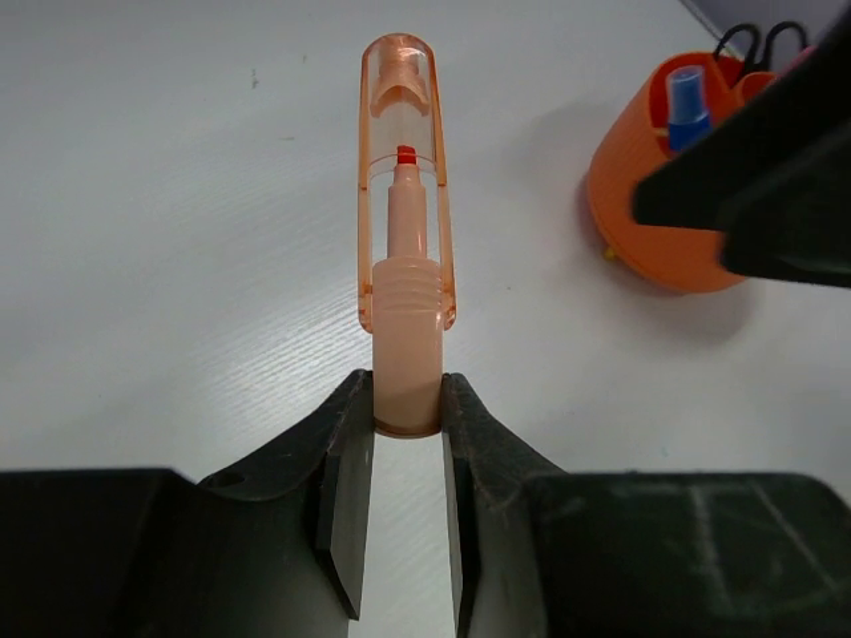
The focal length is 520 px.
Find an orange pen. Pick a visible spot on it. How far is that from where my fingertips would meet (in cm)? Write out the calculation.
Where the fingertips would meet: at (408, 383), depth ≈ 14.9 cm
Orange pen: at (406, 293), depth ≈ 13.5 cm
Forward = object depth - fingertip depth = 13.5 - 14.9 = -1.4 cm
Right of the fingertips ≈ 0.0 cm
Down from the fingertips ≈ -2.5 cm
Distance = √(forward² + right² + down²) = √((-1.4)² + 0.0² + (-2.5)²) = 2.9 cm
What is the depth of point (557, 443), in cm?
31.5
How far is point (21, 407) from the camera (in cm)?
24.8
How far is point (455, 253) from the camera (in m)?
0.351
